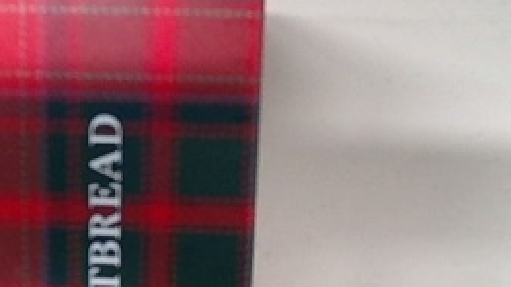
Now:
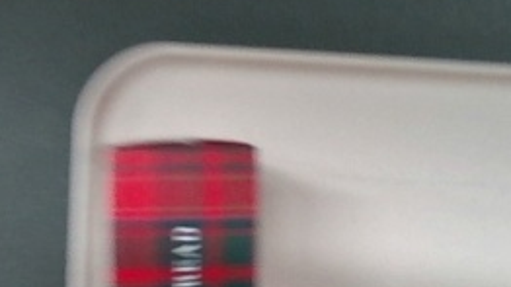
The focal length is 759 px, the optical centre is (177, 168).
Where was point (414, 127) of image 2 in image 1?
out of view
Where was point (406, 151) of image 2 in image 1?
out of view
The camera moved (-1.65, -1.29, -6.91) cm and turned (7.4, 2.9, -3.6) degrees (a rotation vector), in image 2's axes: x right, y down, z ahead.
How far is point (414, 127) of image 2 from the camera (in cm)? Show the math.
Match in image 1: out of view, so can't triangulate
Depth ≈ 30.4 cm
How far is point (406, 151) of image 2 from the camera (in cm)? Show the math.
Match in image 1: out of view, so can't triangulate
Depth ≈ 30.3 cm
